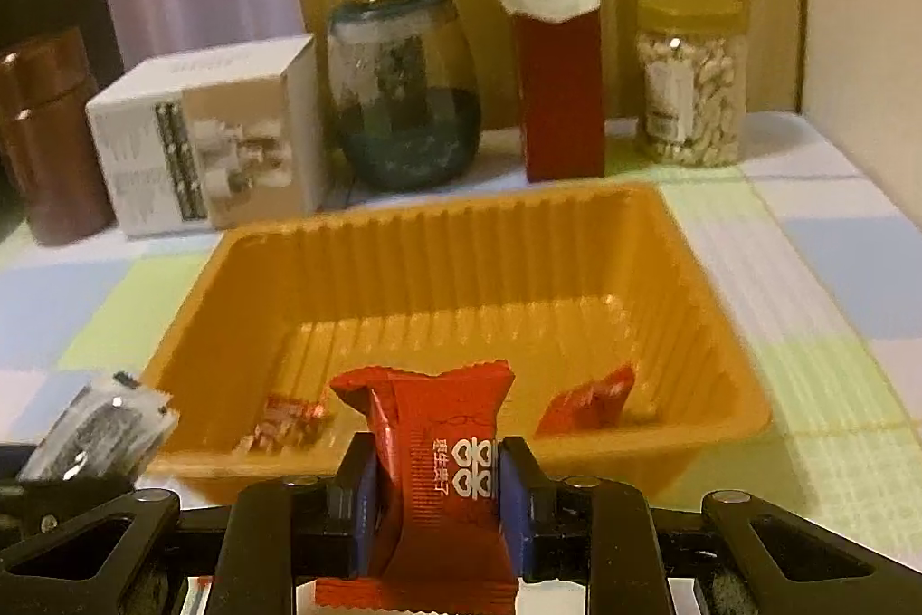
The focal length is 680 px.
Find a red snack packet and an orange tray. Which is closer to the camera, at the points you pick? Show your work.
Red snack packet: pixel (437, 556), depth ≈ 12.7 cm
Orange tray: pixel (563, 282), depth ≈ 41.3 cm
Depths: 12.7 < 41.3
Closer: red snack packet
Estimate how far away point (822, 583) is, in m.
0.062
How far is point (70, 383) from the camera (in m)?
0.410
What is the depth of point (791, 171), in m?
0.529
